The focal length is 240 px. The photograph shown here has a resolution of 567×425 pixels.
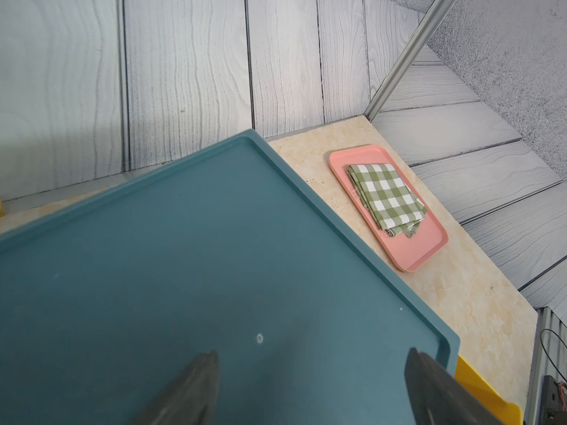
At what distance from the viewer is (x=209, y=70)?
0.365 meters

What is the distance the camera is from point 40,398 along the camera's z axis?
0.267ft

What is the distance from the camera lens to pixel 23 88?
25.5 cm

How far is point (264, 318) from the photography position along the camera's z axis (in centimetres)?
11.7

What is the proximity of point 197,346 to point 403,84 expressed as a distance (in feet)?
2.580

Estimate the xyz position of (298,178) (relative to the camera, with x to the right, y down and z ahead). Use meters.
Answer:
(0.012, -0.022, 0.171)

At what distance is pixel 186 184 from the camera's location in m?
0.148

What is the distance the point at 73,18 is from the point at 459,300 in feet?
2.299

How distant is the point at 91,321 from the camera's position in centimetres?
9.7

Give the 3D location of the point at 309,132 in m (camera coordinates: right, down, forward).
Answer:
(0.066, -0.179, 0.575)

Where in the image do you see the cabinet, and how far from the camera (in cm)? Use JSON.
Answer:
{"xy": [178, 258], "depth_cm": 12.0}

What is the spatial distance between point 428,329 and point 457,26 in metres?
0.709

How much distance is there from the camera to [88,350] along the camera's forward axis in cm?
9.1

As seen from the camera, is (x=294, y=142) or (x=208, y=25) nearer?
(x=208, y=25)

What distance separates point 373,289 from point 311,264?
4.5cm

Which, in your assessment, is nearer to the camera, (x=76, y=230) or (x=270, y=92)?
(x=76, y=230)

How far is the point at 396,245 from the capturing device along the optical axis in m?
0.482

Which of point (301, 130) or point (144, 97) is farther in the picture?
point (301, 130)
